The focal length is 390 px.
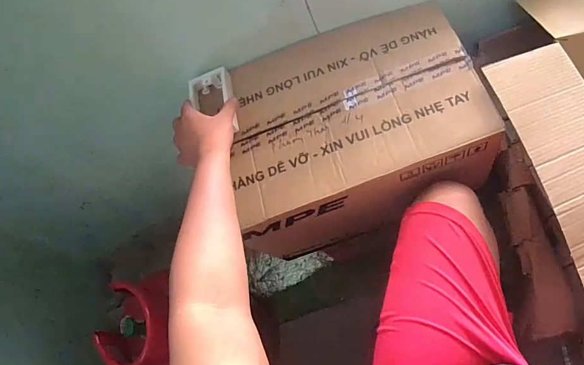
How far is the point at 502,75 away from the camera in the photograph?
513 millimetres

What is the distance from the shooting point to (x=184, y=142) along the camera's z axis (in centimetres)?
60.3

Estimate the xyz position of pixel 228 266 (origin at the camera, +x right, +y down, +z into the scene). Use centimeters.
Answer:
(-7.4, 9.2, 43.0)

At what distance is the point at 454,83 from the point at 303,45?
10.91 inches

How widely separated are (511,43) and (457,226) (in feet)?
1.737

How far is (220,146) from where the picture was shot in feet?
1.817

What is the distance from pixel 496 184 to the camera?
2.352 ft

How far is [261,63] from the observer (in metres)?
0.696

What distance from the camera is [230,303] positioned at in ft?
1.306

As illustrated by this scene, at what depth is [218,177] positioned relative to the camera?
0.522 metres

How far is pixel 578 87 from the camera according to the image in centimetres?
45.8

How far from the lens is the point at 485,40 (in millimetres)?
730

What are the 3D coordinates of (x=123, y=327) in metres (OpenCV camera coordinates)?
(-0.376, 0.290, 0.740)

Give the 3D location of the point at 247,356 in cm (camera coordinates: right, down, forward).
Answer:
(-4.6, 14.8, 31.8)
